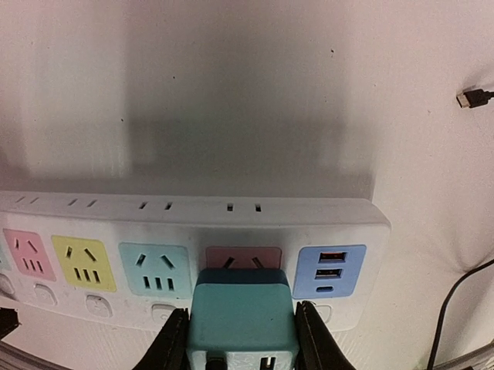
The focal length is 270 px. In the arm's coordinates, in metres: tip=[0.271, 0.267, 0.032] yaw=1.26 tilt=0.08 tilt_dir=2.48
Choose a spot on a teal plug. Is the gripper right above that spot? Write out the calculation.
Teal plug: pixel (241, 307)
Where the gripper would land: (239, 320)
Gap right in the picture: about 0.001 m
Gap up in the picture: about 0.011 m
Picture right, in the arm's axes = (cos(yaw), sin(yaw)) = (cos(1.26), sin(1.26)) = (0.306, 0.952)
Picture up, in the arm's axes = (-sin(yaw), cos(yaw)) = (-0.952, 0.306)
Move = gap right * picture right + gap up * picture up = 0.001 * (0.306, 0.952) + 0.011 * (-0.952, 0.306) = (-0.010, 0.004) m
Target = tip + move = (0.271, 0.267) + (-0.010, 0.004) = (0.261, 0.271) m
Length of the move = sqrt((-0.010)^2 + 0.004^2) = 0.011 m
Lined up (within 0.02 m)? 0.011 < 0.02, so yes
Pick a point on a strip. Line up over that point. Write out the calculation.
Strip: pixel (193, 220)
Where the gripper would land: (239, 320)
Gap right in the picture: about -0.016 m
Gap up in the picture: about 0.034 m
Picture right, in the arm's axes = (cos(yaw), sin(yaw)) = (cos(1.26), sin(1.26)) = (0.306, 0.952)
Picture up, in the arm's axes = (-sin(yaw), cos(yaw)) = (-0.952, 0.306)
Move = gap right * picture right + gap up * picture up = -0.016 * (0.306, 0.952) + 0.034 * (-0.952, 0.306) = (-0.037, -0.005) m
Target = tip + move = (0.271, 0.267) + (-0.037, -0.005) = (0.234, 0.262) m
Length of the move = sqrt((-0.037)^2 + (-0.005)^2) = 0.037 m
Already lined up (within 0.02 m)? 0.037 >= 0.02, so no
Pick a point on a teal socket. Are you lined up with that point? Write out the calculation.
Teal socket: pixel (154, 270)
Where the gripper would land: (239, 320)
Gap right in the picture: about -0.035 m
Gap up in the picture: about 0.012 m
Picture right, in the arm's axes = (cos(yaw), sin(yaw)) = (cos(1.26), sin(1.26)) = (0.306, 0.952)
Picture up, in the arm's axes = (-sin(yaw), cos(yaw)) = (-0.952, 0.306)
Move = gap right * picture right + gap up * picture up = -0.035 * (0.306, 0.952) + 0.012 * (-0.952, 0.306) = (-0.022, -0.030) m
Target = tip + move = (0.271, 0.267) + (-0.022, -0.030) = (0.249, 0.237) m
Length of the move = sqrt((-0.022)^2 + (-0.030)^2) = 0.037 m
Lined up (within 0.02 m)? 0.037 >= 0.02, so no
